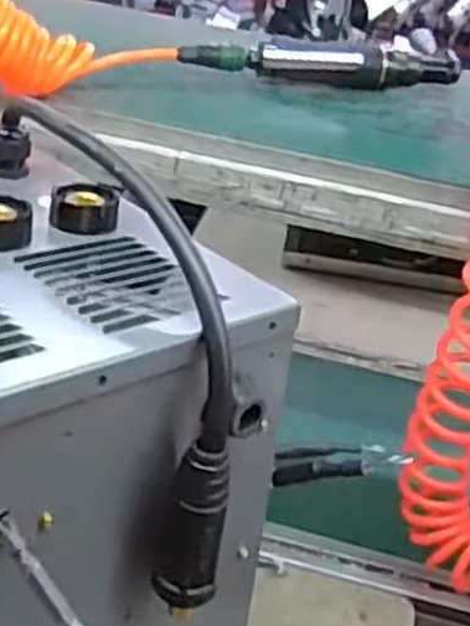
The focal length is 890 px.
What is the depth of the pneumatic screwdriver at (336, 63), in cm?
83.5
